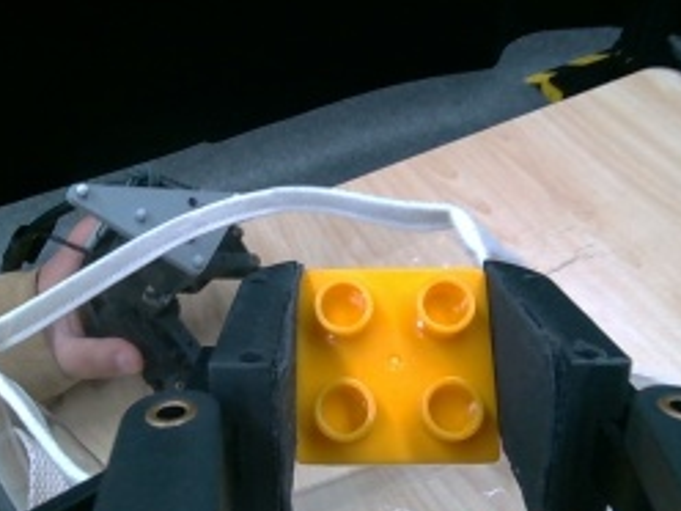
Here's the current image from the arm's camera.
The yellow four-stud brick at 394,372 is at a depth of 3.8 inches.
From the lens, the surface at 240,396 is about 2.8 inches away.
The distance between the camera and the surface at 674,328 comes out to 14.6 inches.
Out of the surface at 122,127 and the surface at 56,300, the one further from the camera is the surface at 122,127.
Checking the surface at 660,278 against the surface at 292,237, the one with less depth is the surface at 660,278.
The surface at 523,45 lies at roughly 64.2 inches from the camera.
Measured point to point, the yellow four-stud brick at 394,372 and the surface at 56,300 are 6.0 inches apart.
